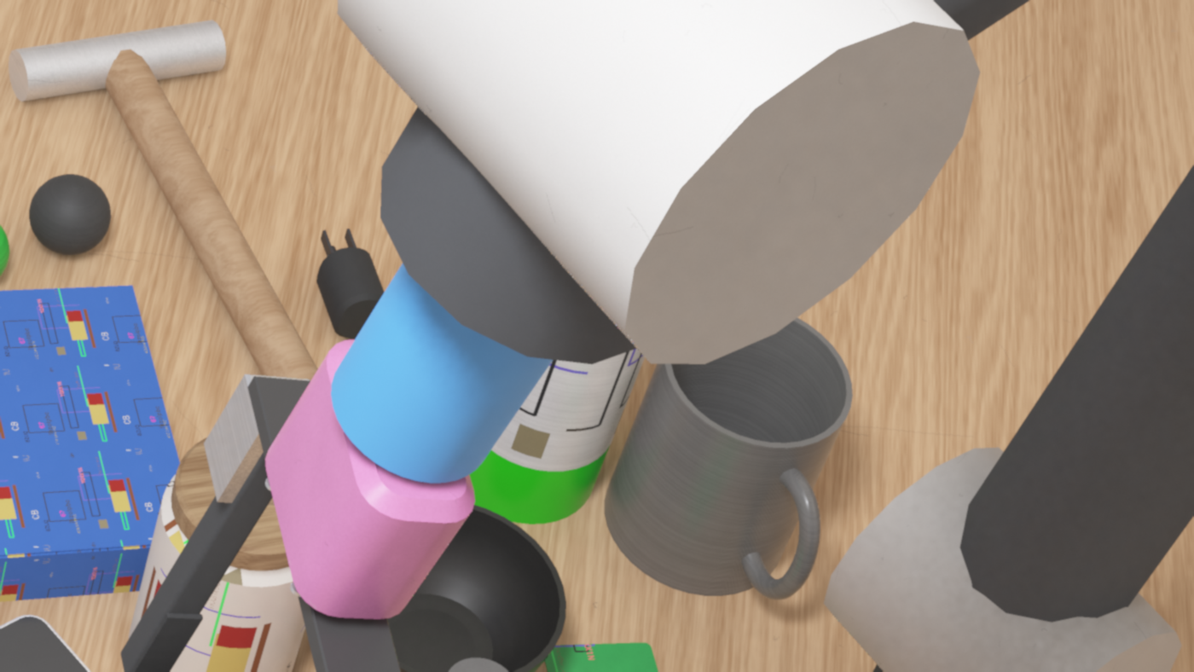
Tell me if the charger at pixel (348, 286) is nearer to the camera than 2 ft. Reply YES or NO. NO.
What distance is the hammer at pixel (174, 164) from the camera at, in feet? 5.4 ft.
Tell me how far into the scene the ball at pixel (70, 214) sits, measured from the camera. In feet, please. 5.2 ft.
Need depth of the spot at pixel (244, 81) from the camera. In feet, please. 5.6 ft.
